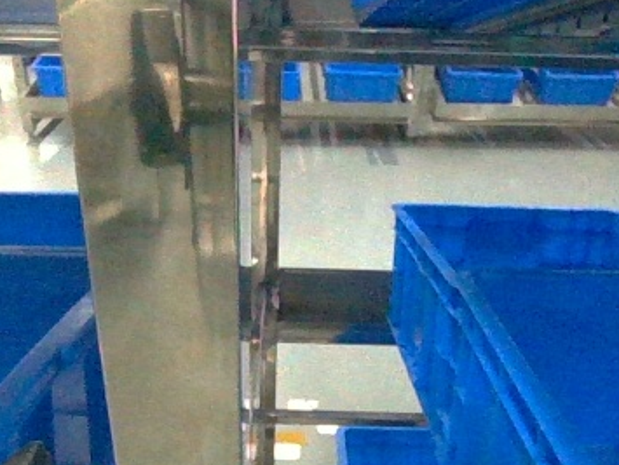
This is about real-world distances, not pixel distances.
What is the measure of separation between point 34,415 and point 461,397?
339mm

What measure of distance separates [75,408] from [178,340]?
315 millimetres

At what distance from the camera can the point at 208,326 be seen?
179mm

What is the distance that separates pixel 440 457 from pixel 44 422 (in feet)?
1.172

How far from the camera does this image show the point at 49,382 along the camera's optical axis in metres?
0.391

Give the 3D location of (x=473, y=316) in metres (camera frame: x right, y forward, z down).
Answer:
(0.122, 0.529, 0.063)

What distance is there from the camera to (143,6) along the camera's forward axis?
152 millimetres

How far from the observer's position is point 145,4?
0.152 m

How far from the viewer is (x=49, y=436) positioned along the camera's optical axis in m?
0.410

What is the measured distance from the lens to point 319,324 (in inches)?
39.99

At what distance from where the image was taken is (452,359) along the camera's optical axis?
2.065 ft

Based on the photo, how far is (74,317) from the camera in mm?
463

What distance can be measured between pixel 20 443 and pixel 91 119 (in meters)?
0.261

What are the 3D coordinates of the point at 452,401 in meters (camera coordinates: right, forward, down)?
(0.124, 0.607, 0.148)

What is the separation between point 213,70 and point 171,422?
9.5cm

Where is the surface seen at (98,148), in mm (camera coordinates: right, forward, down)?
(-48, 162, -19)

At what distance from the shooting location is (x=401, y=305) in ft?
2.960
